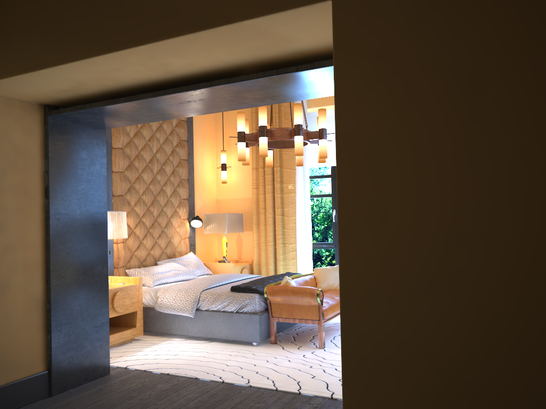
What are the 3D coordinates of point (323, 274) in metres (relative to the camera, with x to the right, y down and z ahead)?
(0.63, 0.75, 5.93)

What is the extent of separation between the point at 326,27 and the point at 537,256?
4.60 feet

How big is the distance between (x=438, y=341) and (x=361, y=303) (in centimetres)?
32

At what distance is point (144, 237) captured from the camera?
6.21 m

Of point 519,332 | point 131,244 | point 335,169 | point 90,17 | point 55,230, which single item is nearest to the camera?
point 519,332

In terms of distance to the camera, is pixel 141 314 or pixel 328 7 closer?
pixel 328 7

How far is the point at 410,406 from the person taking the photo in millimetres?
1850

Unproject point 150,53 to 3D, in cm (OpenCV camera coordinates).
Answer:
(-67, -88, 258)

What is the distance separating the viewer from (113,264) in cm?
572

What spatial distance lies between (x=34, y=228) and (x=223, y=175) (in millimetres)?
4278

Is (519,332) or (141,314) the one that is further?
(141,314)

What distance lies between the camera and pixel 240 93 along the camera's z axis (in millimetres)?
3079

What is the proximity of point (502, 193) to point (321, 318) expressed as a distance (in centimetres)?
316

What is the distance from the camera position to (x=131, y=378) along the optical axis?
12.9 feet

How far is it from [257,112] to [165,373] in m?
4.57

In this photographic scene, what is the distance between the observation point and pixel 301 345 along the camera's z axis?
4.79 meters

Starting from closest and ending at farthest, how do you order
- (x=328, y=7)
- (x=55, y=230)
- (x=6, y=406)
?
(x=328, y=7)
(x=6, y=406)
(x=55, y=230)

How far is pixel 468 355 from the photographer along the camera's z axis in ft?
5.77

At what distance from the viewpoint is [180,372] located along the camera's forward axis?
4.01m

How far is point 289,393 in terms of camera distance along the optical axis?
3492 millimetres

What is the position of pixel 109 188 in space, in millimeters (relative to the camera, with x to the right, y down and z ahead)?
(-1976, -309, 5698)

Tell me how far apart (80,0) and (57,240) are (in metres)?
1.79

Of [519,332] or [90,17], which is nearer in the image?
[519,332]
